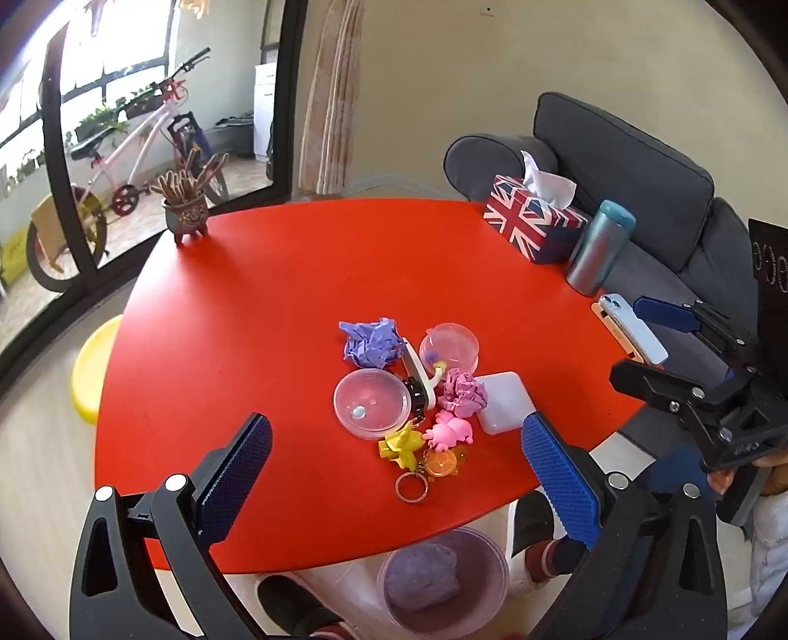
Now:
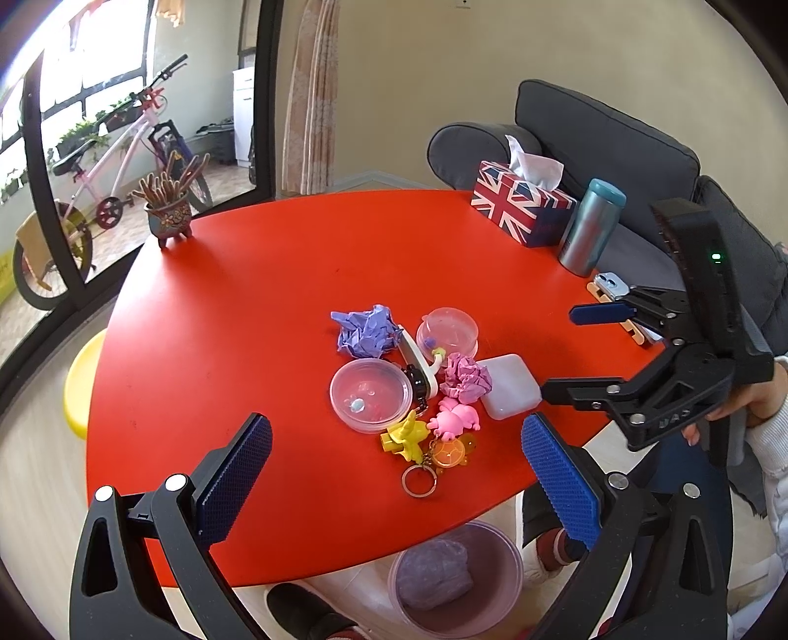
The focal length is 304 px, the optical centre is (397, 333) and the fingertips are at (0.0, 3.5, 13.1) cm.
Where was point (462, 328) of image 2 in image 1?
[464, 343]
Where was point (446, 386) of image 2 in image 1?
[444, 399]
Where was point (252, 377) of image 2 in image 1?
[261, 378]
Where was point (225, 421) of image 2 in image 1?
[232, 418]
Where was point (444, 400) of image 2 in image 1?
[441, 412]
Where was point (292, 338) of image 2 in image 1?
[301, 343]
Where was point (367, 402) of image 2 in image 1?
[368, 410]
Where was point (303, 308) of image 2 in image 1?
[314, 313]
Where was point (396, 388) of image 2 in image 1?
[396, 399]
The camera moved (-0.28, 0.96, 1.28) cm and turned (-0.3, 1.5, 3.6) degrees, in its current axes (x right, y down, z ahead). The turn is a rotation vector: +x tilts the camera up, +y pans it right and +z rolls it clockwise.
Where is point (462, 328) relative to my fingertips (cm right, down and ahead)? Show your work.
In image 1: (464, 343)
Lens distortion: small
Without the rotation = (464, 343) rotated by (0.3, -1.5, -3.6) degrees = (456, 337)
Disparity in y = 337 - 328 = 9 px, too small to triangulate
Estimated depth ≈ 27.6 cm
Right of the camera = (x - centre x) * depth / focal length = (462 - 397) * 27.6 / 304 = 5.9 cm
Down from the camera = (y - centre y) * depth / focal length = (328 - 333) * 27.6 / 304 = -0.5 cm
Offset = (right, down, depth) - fingertips = (5.9, -0.5, 27.6) - (0.0, 3.5, 13.1) = (5.9, -4.0, 14.5) cm
Is that point where the fingertips would close? no
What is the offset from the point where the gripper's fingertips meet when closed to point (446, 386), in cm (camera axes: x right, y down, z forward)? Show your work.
In image 1: (444, 399)
Lens distortion: small
Without the rotation = (444, 399) rotated by (0.3, -1.5, -3.6) degrees = (440, 394)
Disparity in y = 394 - 386 = 8 px, too small to triangulate
Estimated depth ≈ 24.3 cm
Right of the camera = (x - centre x) * depth / focal length = (446 - 397) * 24.3 / 304 = 3.9 cm
Down from the camera = (y - centre y) * depth / focal length = (386 - 333) * 24.3 / 304 = 4.2 cm
Offset = (right, down, depth) - fingertips = (3.9, 4.2, 24.3) - (0.0, 3.5, 13.1) = (3.9, 0.7, 11.2) cm
Is that point where the fingertips would close? no
